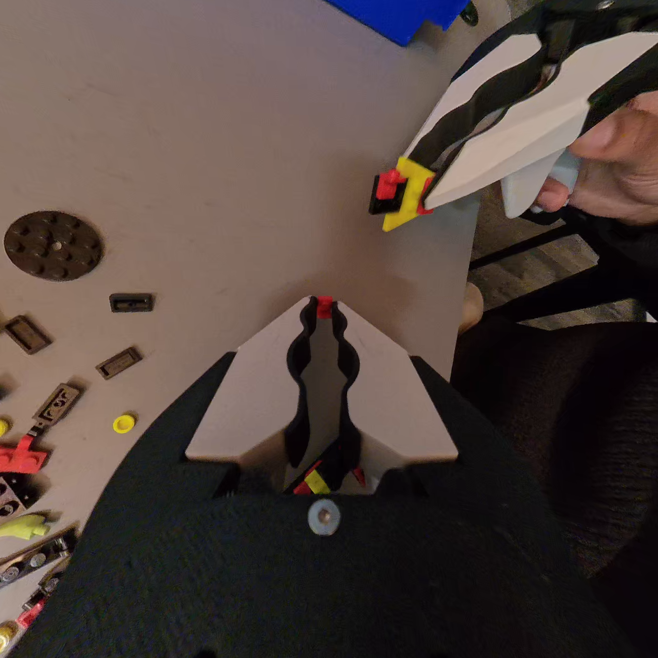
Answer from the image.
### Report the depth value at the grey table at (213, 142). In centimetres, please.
Approximately 16.2cm.

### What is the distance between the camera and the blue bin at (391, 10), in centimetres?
The blue bin at (391, 10) sits about 21.0cm away.

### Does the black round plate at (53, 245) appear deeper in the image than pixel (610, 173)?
Nope.

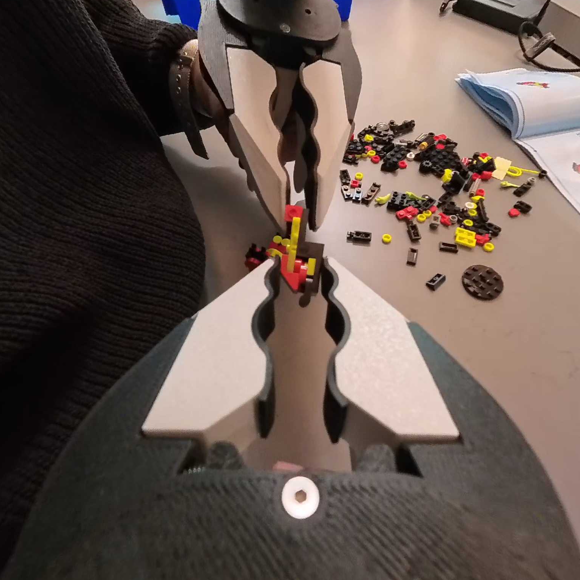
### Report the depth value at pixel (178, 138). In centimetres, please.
Approximately 35.9cm.

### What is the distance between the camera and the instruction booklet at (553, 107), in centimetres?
The instruction booklet at (553, 107) sits about 32.1cm away.

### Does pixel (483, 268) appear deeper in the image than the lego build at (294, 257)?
Yep.

